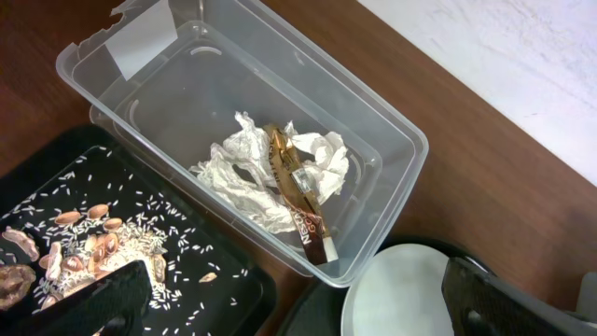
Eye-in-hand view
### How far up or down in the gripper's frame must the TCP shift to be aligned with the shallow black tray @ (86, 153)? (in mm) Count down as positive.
57

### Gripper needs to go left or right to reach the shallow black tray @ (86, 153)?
left

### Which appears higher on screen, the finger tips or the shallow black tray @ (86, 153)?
the shallow black tray @ (86, 153)

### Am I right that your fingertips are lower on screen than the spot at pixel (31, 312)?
no

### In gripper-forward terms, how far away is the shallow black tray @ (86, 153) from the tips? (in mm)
230

